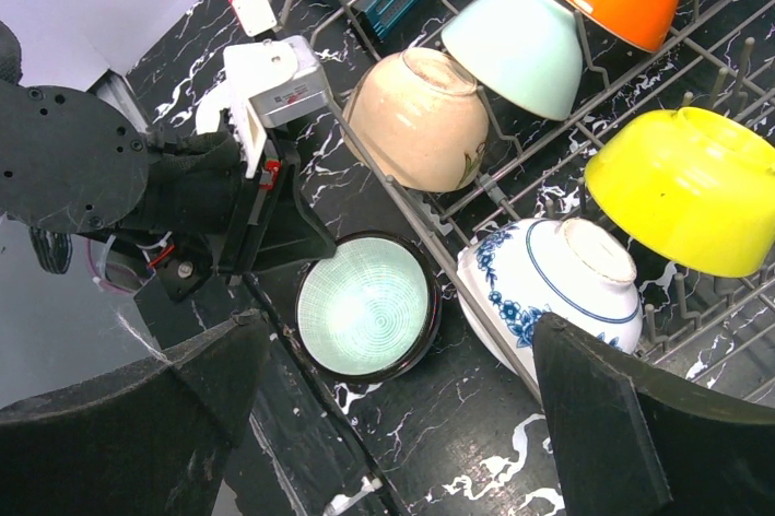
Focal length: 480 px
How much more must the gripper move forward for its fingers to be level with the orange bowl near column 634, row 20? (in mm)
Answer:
259 mm
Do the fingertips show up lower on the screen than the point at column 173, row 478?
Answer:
no
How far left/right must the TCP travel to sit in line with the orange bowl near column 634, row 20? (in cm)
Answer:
16.0 cm right
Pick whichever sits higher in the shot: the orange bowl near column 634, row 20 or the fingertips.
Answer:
the orange bowl near column 634, row 20
